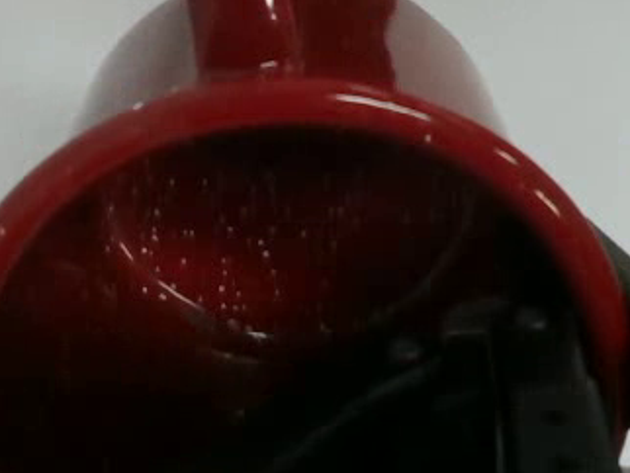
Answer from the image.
### Estimate the camera's range to the spot at pixel 456,143.
14.2 centimetres

### Give an estimate of the distance between the spot at pixel 345,100 and the spot at pixel 302,149.
7.2 centimetres

### What is the distance between the camera and the spot at pixel 155,300?
21.7 centimetres

### Tell me the distance between the camera and the spot at pixel 558,71.
37.2 centimetres

